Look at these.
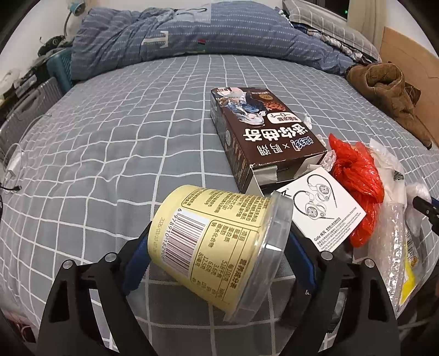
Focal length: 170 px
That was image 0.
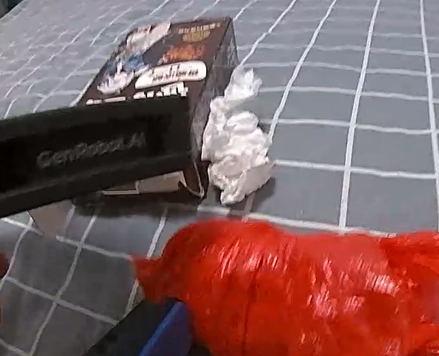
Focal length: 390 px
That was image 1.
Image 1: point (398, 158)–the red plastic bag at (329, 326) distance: 126 mm
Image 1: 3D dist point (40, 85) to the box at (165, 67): 240 mm
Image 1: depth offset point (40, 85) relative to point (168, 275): 261 mm
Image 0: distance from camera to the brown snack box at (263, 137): 152 mm
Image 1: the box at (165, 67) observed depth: 237 mm
